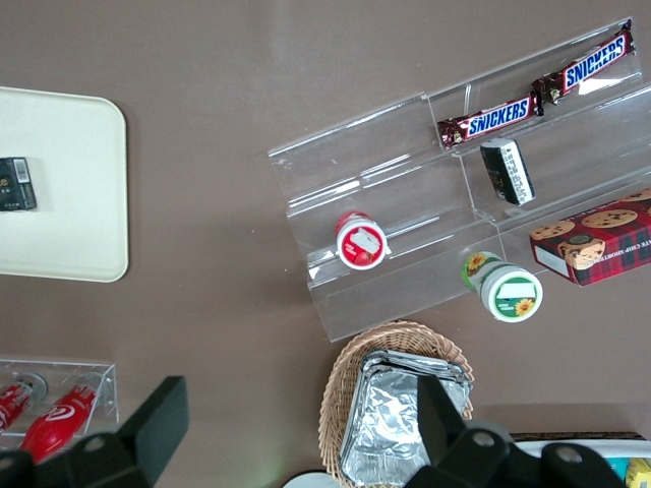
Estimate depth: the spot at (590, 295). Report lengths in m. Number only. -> 0.615
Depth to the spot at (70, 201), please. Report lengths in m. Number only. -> 0.567
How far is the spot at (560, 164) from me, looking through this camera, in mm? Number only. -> 561
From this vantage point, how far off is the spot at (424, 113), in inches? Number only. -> 21.3
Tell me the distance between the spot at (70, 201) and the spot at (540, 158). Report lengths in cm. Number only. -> 65.3
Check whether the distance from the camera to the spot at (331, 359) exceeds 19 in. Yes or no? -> Yes.
